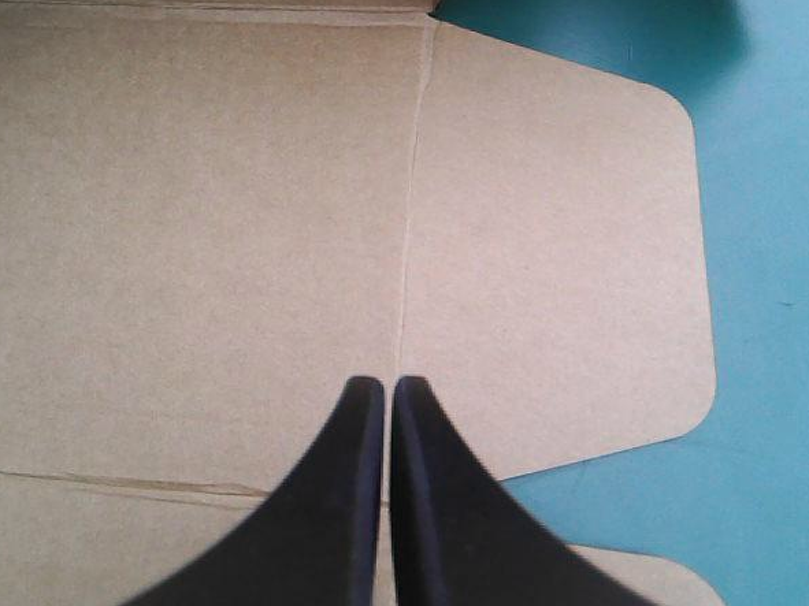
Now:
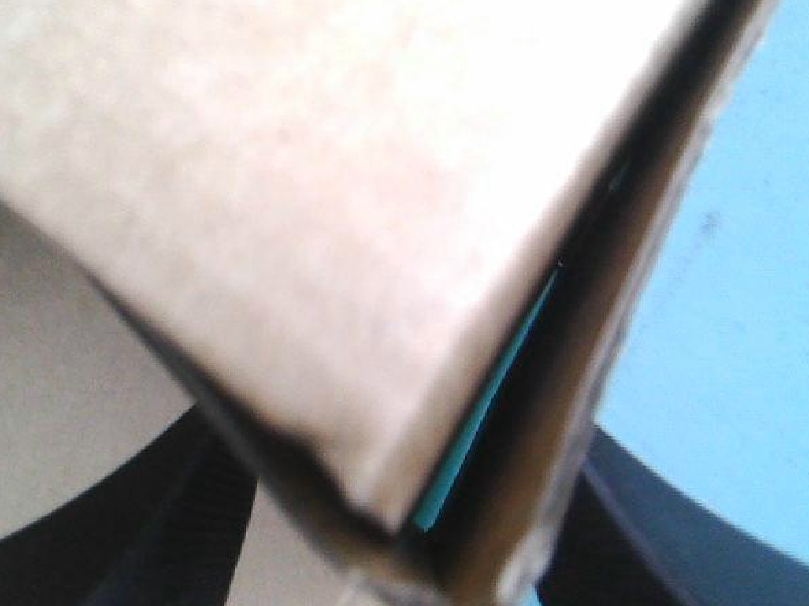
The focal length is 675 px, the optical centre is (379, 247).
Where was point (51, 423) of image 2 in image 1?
[101, 118]
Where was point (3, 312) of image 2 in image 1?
[20, 58]
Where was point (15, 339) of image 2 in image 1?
[41, 72]
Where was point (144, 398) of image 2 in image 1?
[176, 72]
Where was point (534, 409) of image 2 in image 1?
on the gripper
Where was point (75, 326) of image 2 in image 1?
[91, 44]
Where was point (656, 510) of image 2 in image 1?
on the gripper
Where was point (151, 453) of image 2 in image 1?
on the gripper
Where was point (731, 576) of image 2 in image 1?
on the gripper
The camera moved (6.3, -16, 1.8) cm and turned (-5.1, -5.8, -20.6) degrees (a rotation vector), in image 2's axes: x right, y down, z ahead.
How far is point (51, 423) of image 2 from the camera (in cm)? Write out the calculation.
In image 1: (101, 118)
Lens distortion: small
With the camera's turn undone = (101, 118) rotated by (5.1, 5.8, 20.6) degrees = (243, -17)
Parallax in y = -17 - 423 = -440 px
Pixels from centre = -17 - 247 = -264 px
Depth = (focal length · move down - pixels from centre · move ahead) / parallax = (675 · (-16) - (-264) · 1.8) / (-440) = (-10800 - (-475.2)) / (-440) = -10324.8 / (-440) = 23.5 cm
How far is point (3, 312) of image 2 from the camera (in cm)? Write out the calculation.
In image 1: (20, 58)
Lens distortion: small
With the camera's turn undone = (20, 58) rotated by (5.1, 5.8, 20.6) degrees = (189, -101)
Parallax in y = -101 - 312 = -413 px
Pixels from centre = -101 - 247 = -348 px
Depth = (focal length · move down - pixels from centre · move ahead) / parallax = (675 · (-16) - (-348) · 1.8) / (-413) = (-10800 - (-626.4)) / (-413) = -10173.6 / (-413) = 24.6 cm
